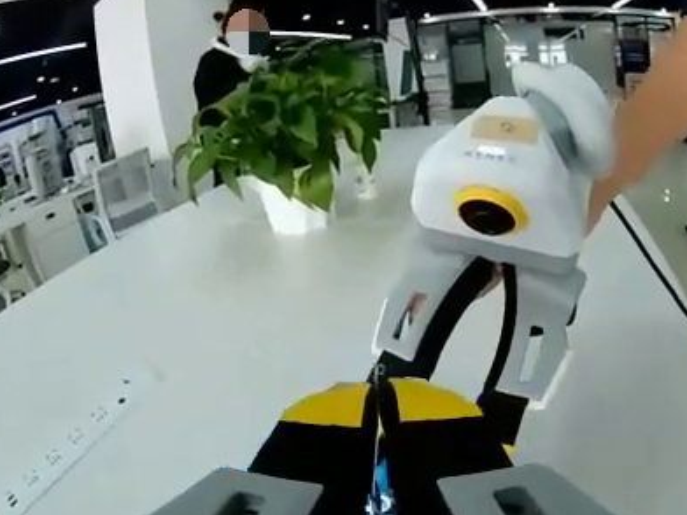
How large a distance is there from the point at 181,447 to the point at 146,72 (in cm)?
311.3

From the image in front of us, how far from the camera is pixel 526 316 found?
0.15 m

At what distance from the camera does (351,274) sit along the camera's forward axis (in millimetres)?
522

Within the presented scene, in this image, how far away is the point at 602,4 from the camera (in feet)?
11.94

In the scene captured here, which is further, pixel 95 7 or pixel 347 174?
pixel 95 7

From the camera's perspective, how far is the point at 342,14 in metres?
4.54

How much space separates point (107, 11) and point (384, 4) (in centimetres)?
278.9

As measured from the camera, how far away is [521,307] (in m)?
0.15

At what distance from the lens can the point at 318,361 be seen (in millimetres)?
371

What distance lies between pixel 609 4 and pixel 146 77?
20.709 feet

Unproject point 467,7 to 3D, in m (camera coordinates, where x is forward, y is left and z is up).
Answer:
(4.470, -1.835, 3.785)

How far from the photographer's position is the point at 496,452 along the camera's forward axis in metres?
0.07

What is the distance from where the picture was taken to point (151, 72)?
242.7cm

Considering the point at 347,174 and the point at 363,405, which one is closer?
the point at 363,405

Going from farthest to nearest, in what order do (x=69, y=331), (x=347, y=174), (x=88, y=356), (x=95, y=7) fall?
(x=95, y=7) → (x=347, y=174) → (x=69, y=331) → (x=88, y=356)

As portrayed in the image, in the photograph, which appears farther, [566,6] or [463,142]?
[566,6]

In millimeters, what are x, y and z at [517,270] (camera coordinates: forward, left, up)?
(157, -80, -7)

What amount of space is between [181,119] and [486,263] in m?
3.19

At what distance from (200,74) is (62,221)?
150.4 cm

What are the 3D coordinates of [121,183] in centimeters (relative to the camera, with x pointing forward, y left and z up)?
(211.5, 149.1, 44.8)

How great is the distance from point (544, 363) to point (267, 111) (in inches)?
21.34

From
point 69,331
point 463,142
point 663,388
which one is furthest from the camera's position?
point 69,331

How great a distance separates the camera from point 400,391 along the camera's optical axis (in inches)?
4.10
